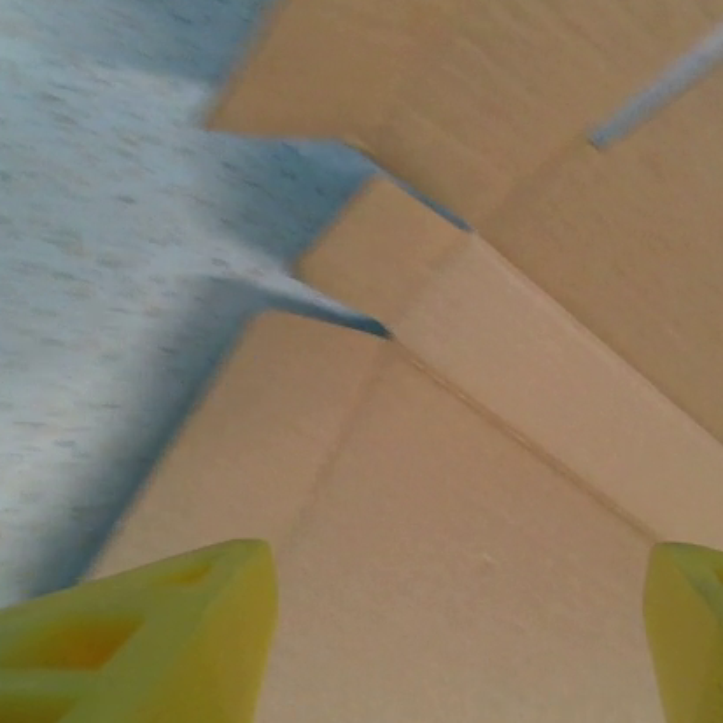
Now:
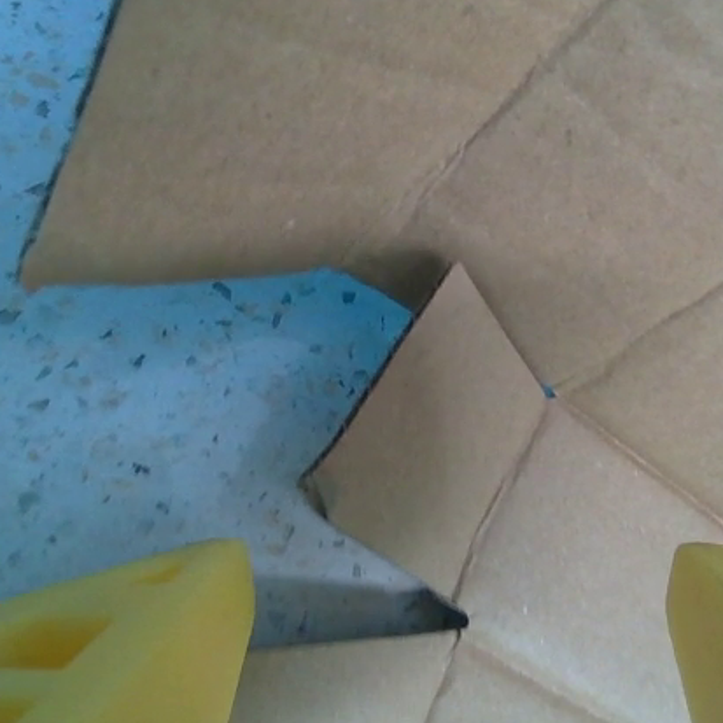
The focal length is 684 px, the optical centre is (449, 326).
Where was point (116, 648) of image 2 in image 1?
on the gripper
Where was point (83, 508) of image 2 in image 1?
[139, 366]
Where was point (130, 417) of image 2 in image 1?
[166, 323]
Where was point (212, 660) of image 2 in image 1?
on the gripper
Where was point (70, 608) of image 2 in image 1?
on the gripper
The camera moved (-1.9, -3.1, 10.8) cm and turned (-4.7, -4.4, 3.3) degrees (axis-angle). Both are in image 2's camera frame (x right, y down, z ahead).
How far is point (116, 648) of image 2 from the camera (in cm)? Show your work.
In image 1: it moves with the camera, so can't triangulate
Depth by eye ≈ 6.3 cm
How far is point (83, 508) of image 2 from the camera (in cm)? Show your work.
In image 1: (139, 366)
Lens distortion: small
Without the rotation = (139, 366) rotated by (4.7, 4.4, -3.3) degrees = (202, 325)
Shift in y = 325 - 508 = -183 px
Pixels from centre = 325 - 326 = -1 px
Depth = (focal length × move down - pixels from centre × move ahead) / shift = (684 × (-3.1) - (-1) × 10.8) / (-183) = (-2120.4 - (-10.8)) / (-183) = -2109.6 / (-183) = 11.5 cm
